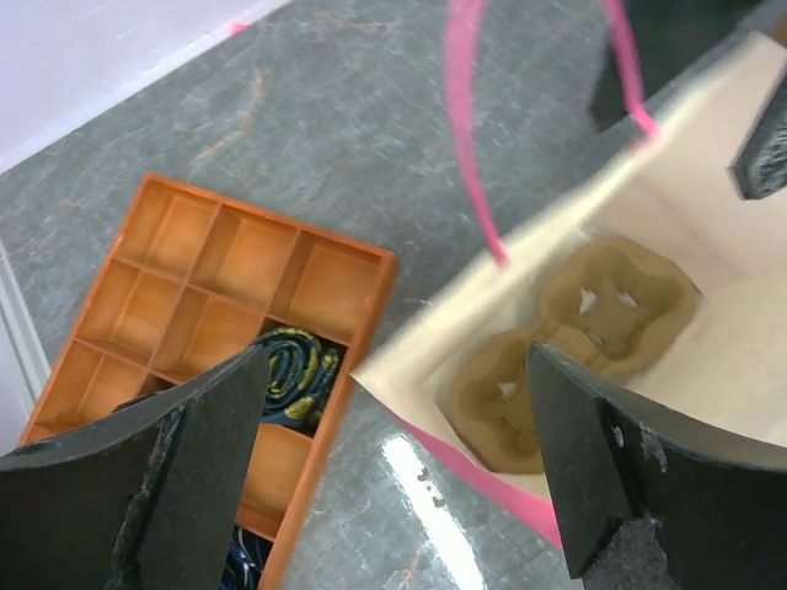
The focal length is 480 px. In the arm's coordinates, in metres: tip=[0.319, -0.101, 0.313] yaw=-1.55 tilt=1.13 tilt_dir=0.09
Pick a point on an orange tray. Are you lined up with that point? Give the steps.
Orange tray: at (203, 271)
Going straight down, the gripper lands at: (443, 395)
Offset right in the image ≈ -0.226 m
Offset up in the image ≈ 0.118 m
Image right, in the arm's axes = (cos(yaw), sin(yaw)) = (cos(-1.55), sin(-1.55)) = (0.021, -1.000)
Image up, in the arm's axes = (-sin(yaw), cos(yaw)) = (1.000, 0.021)
Move = offset right · image right + offset up · image up = -0.226 · (0.021, -1.000) + 0.118 · (1.000, 0.021) = (0.113, 0.228) m
Goal = tip + move = (0.319, -0.101) + (0.113, 0.228) = (0.432, 0.127) m
Length of the move = √(0.113² + 0.228²) = 0.254 m
Lined up (within 0.02 m)? 0.254 ≥ 0.02, so no
